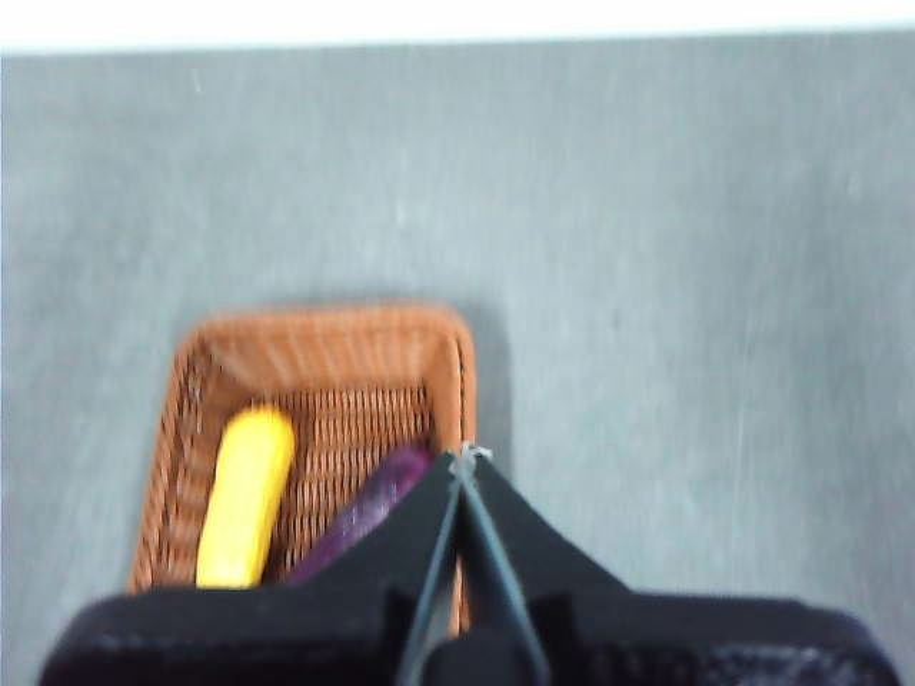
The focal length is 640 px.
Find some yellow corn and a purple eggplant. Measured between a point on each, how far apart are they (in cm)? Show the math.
Yellow corn: at (259, 439), depth ≈ 39.4 cm
Purple eggplant: at (405, 465), depth ≈ 38.6 cm
Difference in the image plane ≈ 9.1 cm
Depth difference = 39.4 − 38.6 = 0.8 cm
Total distance = √(difference in the image plane² + depth difference²) = √(9.1² + 0.8²) = 9.1 cm
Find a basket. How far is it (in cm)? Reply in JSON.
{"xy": [373, 379], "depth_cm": 45.1}
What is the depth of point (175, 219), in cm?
53.0
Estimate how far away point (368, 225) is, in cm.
51.7
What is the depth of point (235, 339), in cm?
42.1
